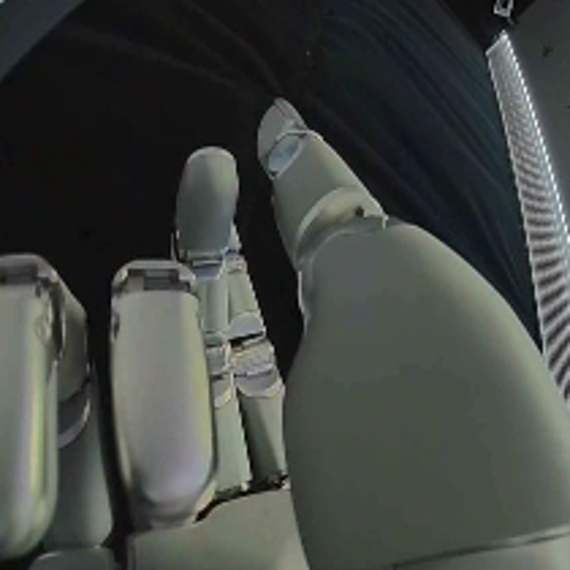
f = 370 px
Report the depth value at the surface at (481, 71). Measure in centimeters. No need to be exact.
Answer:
216 cm
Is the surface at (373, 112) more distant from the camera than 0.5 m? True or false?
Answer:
True
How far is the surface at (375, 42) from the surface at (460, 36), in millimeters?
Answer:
1343 mm
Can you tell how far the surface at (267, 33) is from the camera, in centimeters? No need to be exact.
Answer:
99 cm
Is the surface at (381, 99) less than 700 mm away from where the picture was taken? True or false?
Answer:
False
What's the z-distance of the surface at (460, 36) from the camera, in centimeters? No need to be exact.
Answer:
219 cm
